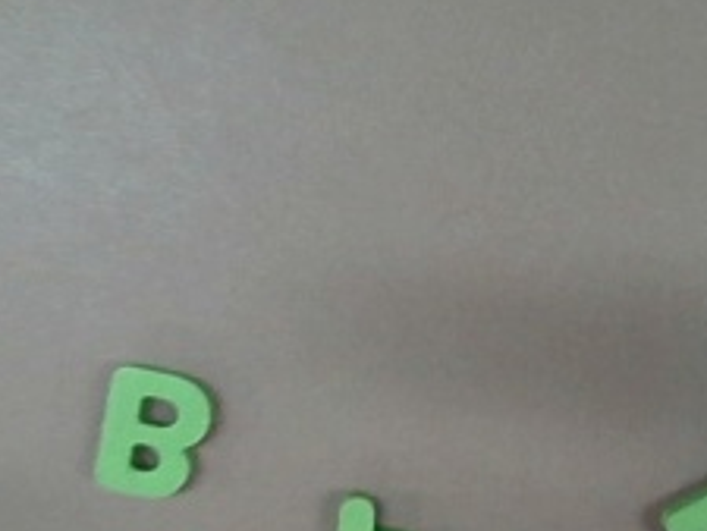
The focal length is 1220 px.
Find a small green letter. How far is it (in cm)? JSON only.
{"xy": [158, 410], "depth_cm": 30.3}
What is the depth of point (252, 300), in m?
0.300
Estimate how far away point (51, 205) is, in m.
0.295
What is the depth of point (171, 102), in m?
0.291
